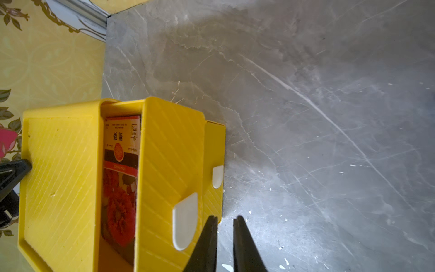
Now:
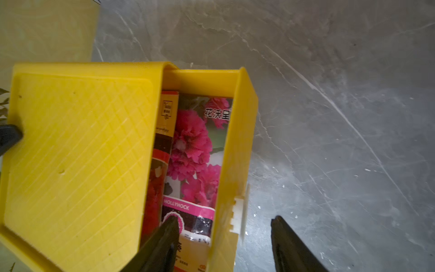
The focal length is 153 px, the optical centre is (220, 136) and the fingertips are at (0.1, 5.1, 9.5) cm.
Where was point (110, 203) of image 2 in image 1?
[80, 218]
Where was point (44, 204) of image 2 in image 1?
[44, 219]
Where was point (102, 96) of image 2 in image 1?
[72, 130]
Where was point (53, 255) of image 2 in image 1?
[51, 263]
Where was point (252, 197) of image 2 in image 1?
[243, 202]
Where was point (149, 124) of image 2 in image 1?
[96, 150]
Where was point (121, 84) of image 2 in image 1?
[81, 120]
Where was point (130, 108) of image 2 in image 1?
[87, 139]
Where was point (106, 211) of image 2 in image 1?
[79, 224]
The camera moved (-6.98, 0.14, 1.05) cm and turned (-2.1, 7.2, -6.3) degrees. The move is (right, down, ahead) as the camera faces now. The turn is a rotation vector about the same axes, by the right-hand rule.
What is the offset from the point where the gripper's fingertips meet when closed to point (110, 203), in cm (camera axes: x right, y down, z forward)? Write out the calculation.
Match in image 1: (80, 218)
Lens distortion: small
Corrected for the turn = (80, 218) rotated by (2.1, -7.2, 6.3) degrees = (34, 203)
Disparity in x = 34 - 110 = -76 px
Pixels from centre = 34 - 220 = -186 px
Depth = (focal length × move right - pixels from centre × move ahead) / disparity = (153 × (-6.98) - (-186) × 1.05) / (-76) = (-1067.94 - (-195.3)) / (-76) = -872.64 / (-76) = 11.5 cm
Right of the camera ≈ -8.3 cm
Down from the camera ≈ 4.7 cm
Offset = (right, down, depth) - fingertips = (-8.3, 4.7, 11.5) - (0.1, 5.1, 9.5) = (-8.4, -0.4, 2.0) cm
Between the fingers? no
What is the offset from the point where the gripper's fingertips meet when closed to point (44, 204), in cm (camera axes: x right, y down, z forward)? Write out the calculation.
Match in image 1: (44, 219)
Lens distortion: small
Corrected for the turn = (44, 219) rotated by (2.1, -7.2, 6.3) degrees = (-14, 202)
Disparity in x = -14 - 44 = -58 px
Pixels from centre = -14 - 220 = -234 px
Depth = (focal length × move right - pixels from centre × move ahead) / disparity = (153 × (-6.98) - (-234) × 1.05) / (-58) = (-1067.94 - (-245.7)) / (-58) = -822.24 / (-58) = 14.2 cm
Right of the camera ≈ -16.4 cm
Down from the camera ≈ 5.8 cm
Offset = (right, down, depth) - fingertips = (-16.4, 5.8, 14.2) - (0.1, 5.1, 9.5) = (-16.5, 0.7, 4.7) cm
Between the fingers? no
